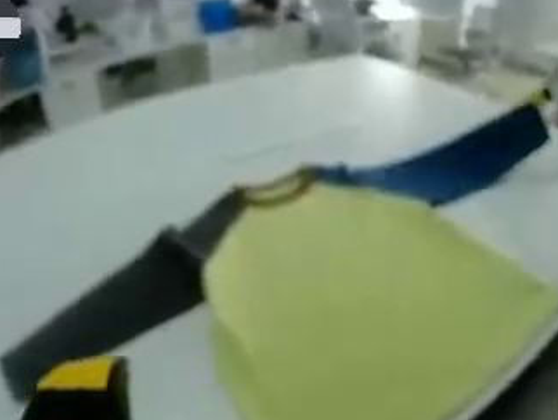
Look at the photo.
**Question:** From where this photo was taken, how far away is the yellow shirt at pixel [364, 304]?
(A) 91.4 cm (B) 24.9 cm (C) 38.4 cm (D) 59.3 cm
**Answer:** (C) 38.4 cm

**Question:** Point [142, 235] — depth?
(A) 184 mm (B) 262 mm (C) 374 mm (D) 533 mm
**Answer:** (D) 533 mm

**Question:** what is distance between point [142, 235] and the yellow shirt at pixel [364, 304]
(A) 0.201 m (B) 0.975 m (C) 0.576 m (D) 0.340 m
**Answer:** (D) 0.340 m

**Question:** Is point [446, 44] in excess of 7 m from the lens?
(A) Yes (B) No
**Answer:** (B) No

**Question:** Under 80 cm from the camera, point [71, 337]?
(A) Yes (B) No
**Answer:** (A) Yes

